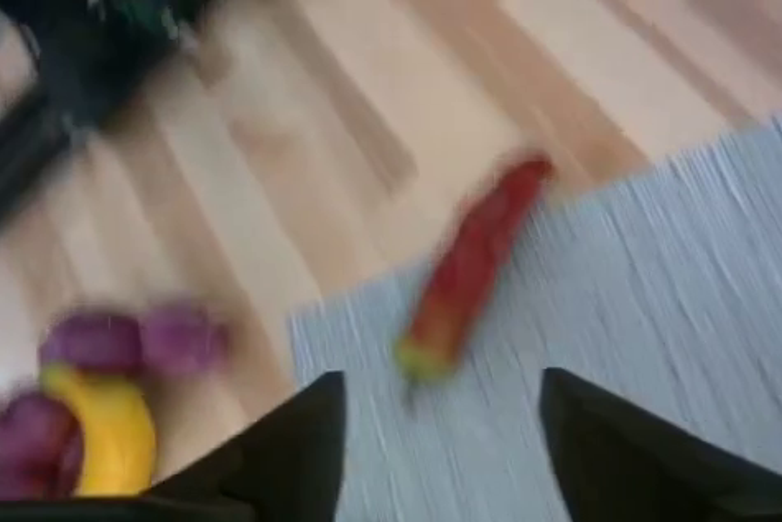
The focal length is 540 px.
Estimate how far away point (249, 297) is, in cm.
33.0
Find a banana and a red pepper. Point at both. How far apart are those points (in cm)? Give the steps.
Banana: at (101, 397), depth ~ 29.0 cm
Red pepper: at (430, 348), depth ~ 25.1 cm
Difference across the image ~ 18.0 cm
Depth difference = 29.0 - 25.1 = 3.9 cm
Total distance = sqrt(difference across the image**2 + depth difference**2) = sqrt(18.0**2 + 3.9**2) = 18.4 cm
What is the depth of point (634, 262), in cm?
24.6
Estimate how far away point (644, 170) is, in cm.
25.2
